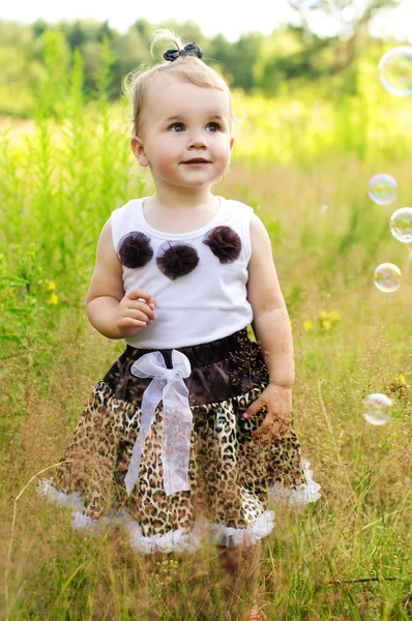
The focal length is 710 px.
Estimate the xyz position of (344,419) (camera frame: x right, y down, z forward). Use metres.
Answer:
(0.43, 0.34, 2.20)

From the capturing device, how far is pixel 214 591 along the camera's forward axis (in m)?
1.74

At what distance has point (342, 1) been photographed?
14.4 ft

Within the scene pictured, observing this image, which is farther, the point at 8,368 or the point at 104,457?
the point at 8,368

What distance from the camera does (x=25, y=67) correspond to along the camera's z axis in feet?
124

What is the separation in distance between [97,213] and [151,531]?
1.98 metres

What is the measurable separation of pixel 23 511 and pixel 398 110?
9771 mm

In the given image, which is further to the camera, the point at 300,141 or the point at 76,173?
the point at 300,141

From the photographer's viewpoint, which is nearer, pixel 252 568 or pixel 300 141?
pixel 252 568

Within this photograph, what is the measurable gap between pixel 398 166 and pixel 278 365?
21.7 ft

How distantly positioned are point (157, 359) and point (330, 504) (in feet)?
2.34

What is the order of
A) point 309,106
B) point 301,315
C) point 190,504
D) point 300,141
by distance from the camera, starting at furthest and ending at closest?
point 309,106 → point 300,141 → point 301,315 → point 190,504

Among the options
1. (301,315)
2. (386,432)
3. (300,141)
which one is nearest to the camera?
(386,432)

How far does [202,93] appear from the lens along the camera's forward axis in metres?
1.83

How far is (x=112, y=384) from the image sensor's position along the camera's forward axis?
1.96 metres

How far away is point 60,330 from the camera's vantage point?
2805mm

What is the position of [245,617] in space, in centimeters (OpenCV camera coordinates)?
(9, 73, 169)

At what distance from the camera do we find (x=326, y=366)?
2.88 m

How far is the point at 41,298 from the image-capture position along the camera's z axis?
3293 millimetres

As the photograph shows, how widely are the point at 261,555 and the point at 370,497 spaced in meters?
0.50

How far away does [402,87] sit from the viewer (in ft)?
11.8

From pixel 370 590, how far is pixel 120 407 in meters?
0.78

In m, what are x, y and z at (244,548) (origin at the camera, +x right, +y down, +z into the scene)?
(0.10, 0.60, 1.80)
